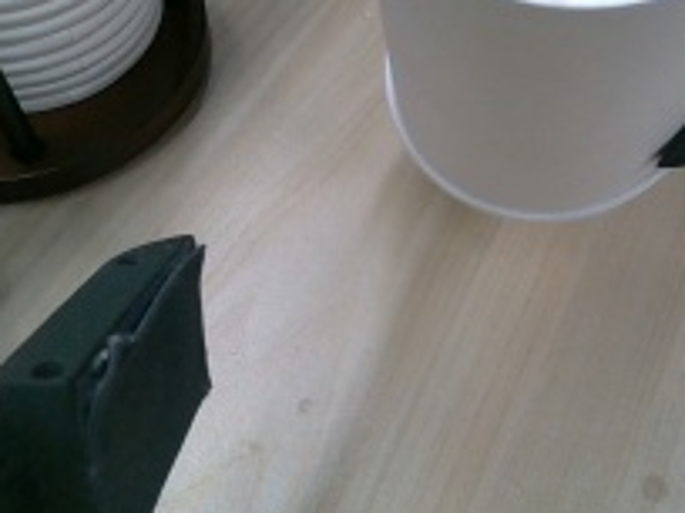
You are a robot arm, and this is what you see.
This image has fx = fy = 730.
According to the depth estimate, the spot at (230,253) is 19.3cm from the camera.
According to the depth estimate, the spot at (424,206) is 20.3cm from the camera.
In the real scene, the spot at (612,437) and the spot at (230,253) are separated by 10.7cm, point to point.
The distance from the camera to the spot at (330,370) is 18.0cm.
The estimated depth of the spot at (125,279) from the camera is 8.8cm.
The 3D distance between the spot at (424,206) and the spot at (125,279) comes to 12.6cm.
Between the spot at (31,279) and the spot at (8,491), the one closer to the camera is the spot at (8,491).
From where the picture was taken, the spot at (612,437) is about 17.5cm away.
